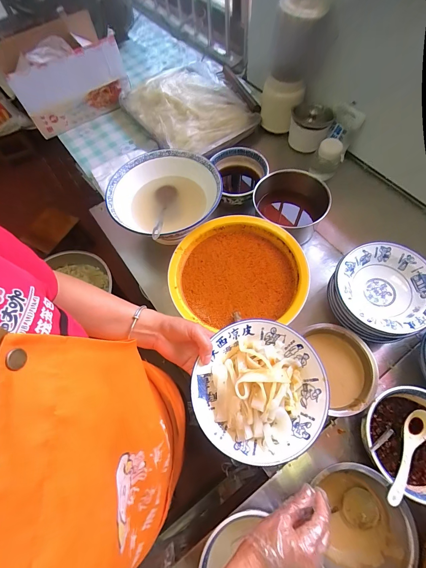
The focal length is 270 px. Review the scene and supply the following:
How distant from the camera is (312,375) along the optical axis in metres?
0.42

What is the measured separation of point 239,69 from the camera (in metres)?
1.15

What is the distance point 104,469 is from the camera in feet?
0.74

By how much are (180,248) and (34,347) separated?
0.48 metres

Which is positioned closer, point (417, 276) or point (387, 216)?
point (417, 276)

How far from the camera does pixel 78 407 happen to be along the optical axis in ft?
0.69

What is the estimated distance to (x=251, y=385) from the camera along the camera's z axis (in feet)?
1.31

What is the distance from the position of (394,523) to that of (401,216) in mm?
829

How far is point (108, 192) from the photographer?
70.7 centimetres

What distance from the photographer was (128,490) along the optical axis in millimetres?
284

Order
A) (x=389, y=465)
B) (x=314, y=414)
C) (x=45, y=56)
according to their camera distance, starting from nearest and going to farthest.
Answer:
1. (x=314, y=414)
2. (x=389, y=465)
3. (x=45, y=56)

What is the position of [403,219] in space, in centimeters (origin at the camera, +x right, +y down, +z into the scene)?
(63.2, -21.4, 90.5)

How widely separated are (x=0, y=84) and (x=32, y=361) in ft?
7.28

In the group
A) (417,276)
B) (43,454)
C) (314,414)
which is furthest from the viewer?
(417,276)

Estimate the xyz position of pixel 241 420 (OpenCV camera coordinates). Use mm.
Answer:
(41, 196, 390)

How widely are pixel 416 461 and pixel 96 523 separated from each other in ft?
1.88

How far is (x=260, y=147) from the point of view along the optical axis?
97.1 cm

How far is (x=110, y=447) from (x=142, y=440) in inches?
2.55

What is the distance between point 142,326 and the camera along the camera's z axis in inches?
17.66

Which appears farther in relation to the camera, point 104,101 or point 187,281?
point 104,101

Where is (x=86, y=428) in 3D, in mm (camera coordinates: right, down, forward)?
(-98, 112, 211)

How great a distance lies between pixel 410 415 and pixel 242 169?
79.8 centimetres
